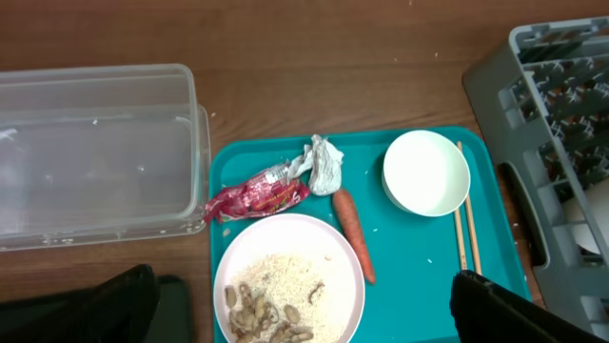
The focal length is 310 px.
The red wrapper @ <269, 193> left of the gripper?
Yes.
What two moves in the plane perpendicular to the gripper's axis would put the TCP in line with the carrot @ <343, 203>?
Right: 5.1 cm, down: 14.6 cm.
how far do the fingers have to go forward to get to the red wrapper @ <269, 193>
28.9 cm.
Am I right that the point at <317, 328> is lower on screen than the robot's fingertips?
Yes.
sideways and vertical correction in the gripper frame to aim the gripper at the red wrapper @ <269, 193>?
Left: 4.8 cm, down: 13.6 cm.
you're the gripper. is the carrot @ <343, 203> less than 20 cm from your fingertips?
No.
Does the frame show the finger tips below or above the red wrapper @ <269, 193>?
Below.
